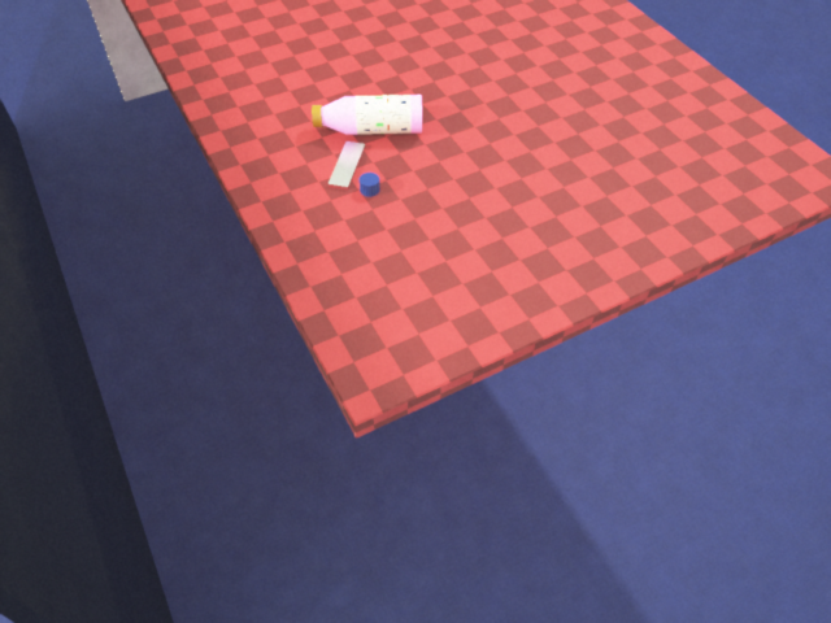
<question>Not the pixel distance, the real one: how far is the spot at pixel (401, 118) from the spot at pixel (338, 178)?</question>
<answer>approx. 12.4 cm</answer>
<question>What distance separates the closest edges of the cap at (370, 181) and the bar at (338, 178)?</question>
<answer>approx. 1.5 cm</answer>
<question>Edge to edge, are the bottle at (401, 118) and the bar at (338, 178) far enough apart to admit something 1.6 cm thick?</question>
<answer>no</answer>
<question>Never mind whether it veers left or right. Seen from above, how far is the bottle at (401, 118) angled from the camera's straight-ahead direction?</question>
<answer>approx. 88°</answer>
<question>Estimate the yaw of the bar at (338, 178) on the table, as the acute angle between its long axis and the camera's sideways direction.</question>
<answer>approx. 77°</answer>
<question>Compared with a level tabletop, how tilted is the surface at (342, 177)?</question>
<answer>approx. 1°</answer>
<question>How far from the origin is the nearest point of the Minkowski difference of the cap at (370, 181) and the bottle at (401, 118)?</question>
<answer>approx. 8.4 cm</answer>
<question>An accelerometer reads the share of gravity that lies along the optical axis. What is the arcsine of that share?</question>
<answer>approx. 53°</answer>
